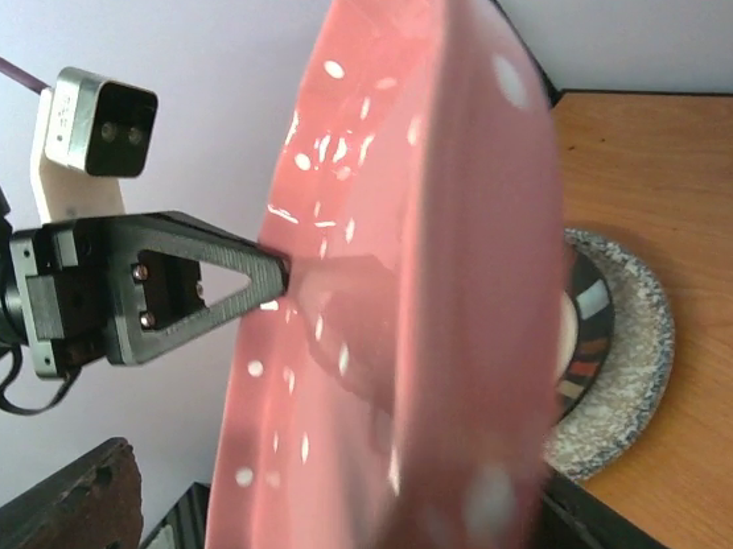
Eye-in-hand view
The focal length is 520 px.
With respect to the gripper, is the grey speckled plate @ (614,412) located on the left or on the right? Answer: right
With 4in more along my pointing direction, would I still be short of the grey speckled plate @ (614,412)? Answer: yes
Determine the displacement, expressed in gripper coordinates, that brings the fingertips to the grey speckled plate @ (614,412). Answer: right by 8.7in; down by 7.3in; forward by 8.8in
